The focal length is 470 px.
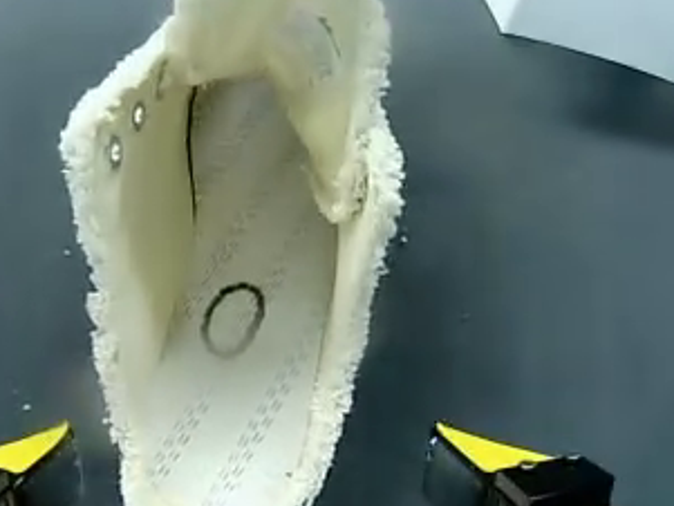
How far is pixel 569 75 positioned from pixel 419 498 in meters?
0.297

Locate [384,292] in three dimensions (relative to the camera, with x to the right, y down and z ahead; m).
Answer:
(0.021, 0.017, 0.212)

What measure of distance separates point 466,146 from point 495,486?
0.678 ft

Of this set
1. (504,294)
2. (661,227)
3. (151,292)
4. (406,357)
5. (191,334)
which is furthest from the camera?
(661,227)

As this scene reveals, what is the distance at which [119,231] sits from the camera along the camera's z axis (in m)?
0.122

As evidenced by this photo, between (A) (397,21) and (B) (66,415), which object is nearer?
(B) (66,415)

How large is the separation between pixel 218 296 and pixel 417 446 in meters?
0.107

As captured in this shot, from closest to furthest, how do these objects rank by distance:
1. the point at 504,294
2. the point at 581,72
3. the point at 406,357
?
the point at 406,357
the point at 504,294
the point at 581,72

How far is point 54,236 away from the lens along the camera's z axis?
19.2 cm

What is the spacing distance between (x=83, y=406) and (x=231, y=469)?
0.225 feet

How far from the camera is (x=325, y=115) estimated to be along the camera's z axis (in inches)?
5.93

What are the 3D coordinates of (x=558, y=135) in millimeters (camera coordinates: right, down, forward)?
(145, -75, 274)

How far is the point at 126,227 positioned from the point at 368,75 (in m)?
0.079

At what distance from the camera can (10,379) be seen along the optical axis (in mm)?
164

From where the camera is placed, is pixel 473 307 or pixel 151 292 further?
pixel 473 307

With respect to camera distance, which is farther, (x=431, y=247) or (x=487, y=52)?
(x=487, y=52)

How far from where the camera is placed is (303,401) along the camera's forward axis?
17.6 centimetres

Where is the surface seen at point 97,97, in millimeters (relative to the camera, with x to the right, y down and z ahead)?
(-61, -42, 107)

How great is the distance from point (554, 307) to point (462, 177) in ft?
0.274

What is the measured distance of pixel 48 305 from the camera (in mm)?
180

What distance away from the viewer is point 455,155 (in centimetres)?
24.9

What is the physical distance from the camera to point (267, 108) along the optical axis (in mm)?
226

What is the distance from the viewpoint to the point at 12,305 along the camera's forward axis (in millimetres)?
176
